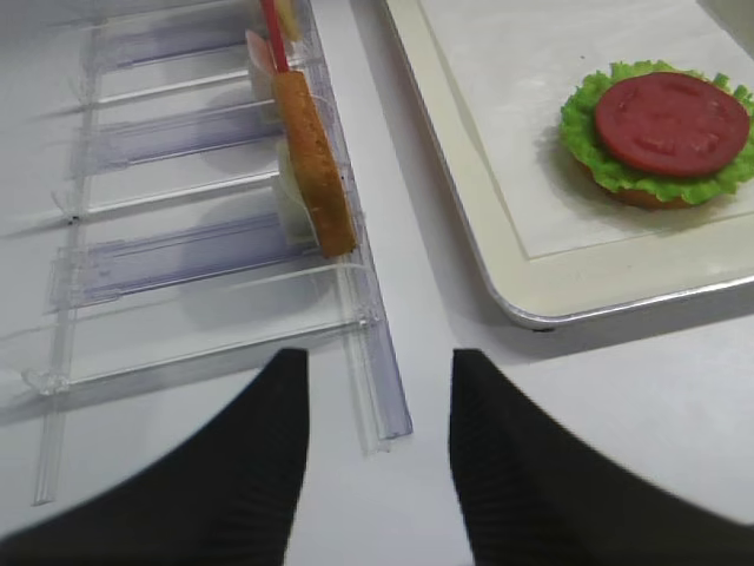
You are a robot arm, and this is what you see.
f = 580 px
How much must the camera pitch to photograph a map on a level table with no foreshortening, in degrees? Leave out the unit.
31
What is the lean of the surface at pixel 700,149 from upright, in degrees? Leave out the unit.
87
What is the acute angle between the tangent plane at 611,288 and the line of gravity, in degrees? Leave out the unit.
89
